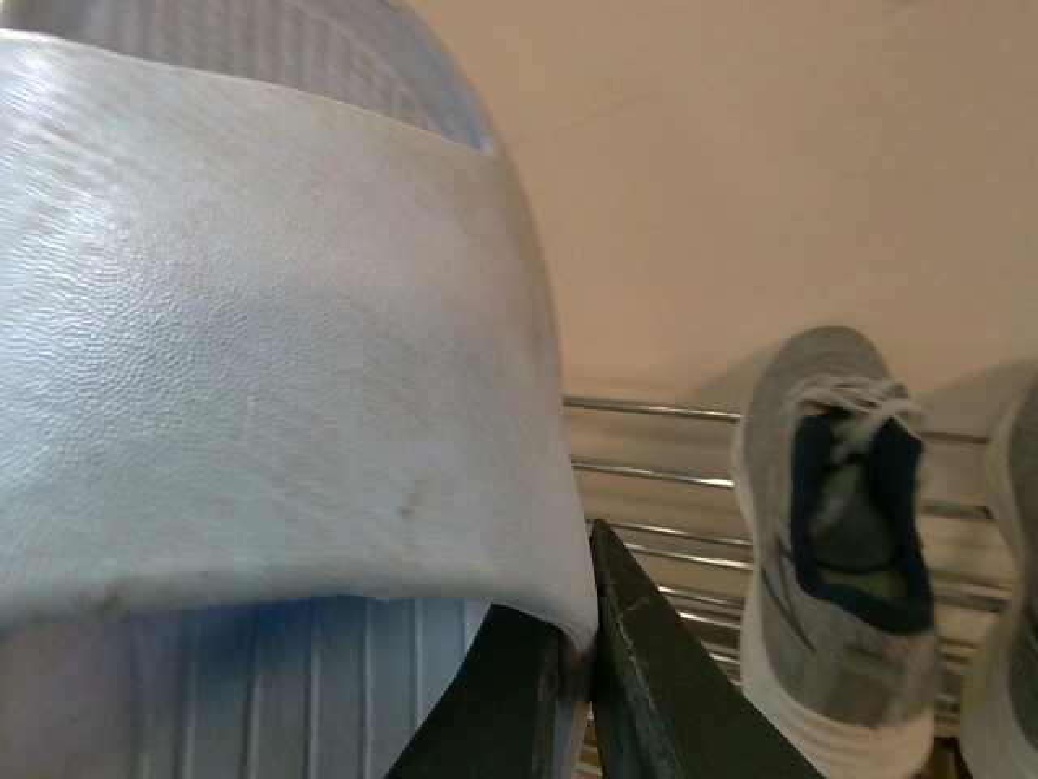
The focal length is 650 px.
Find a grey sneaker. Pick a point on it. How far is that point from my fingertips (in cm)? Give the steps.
Where the fingertips would meet: pixel (570, 542), depth ≈ 10.0 cm
Grey sneaker: pixel (837, 641), depth ≈ 24.3 cm
Forward = object depth - fingertip depth = 24.3 - 10.0 = 14.3 cm
Right of the fingertips ≈ 11.3 cm
Down from the fingertips ≈ 7.0 cm
Straight-line distance = √(forward² + right² + down²) = √(14.3² + 11.3² + 7.0²) = 19.5 cm
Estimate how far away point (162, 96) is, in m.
0.067
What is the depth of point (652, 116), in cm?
35.3
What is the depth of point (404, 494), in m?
0.062
